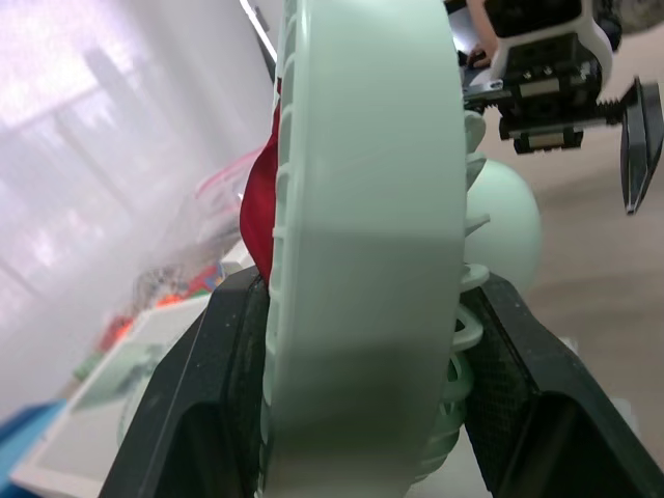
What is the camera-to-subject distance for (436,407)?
61mm

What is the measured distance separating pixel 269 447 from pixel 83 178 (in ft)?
2.674

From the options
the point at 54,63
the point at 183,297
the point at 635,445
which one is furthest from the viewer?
the point at 54,63

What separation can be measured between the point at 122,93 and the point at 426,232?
93.4 centimetres

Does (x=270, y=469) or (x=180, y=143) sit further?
(x=180, y=143)

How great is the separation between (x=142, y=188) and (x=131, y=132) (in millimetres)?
118

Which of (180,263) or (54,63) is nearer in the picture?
(180,263)

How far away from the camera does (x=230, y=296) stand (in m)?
0.070

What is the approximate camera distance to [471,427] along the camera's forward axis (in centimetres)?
7.3

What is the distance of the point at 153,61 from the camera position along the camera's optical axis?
0.883 meters

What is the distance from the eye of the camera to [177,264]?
54.1 centimetres

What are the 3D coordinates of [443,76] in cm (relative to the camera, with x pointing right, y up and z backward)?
(1.6, 2.5, -5.8)

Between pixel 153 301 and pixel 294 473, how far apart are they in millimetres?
498

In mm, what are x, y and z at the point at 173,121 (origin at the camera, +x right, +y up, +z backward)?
(-350, 284, -901)

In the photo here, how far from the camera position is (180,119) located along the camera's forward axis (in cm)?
91.4

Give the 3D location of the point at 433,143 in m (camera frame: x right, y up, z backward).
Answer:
(0.014, 0.015, -0.056)

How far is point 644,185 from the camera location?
17.0cm

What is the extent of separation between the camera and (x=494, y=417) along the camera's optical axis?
2.54 inches

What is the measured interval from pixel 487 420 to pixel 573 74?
206mm

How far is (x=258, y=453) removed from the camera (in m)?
0.063

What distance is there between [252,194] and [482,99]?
19.3cm

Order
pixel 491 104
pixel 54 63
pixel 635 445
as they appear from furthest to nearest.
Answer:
pixel 54 63 → pixel 491 104 → pixel 635 445
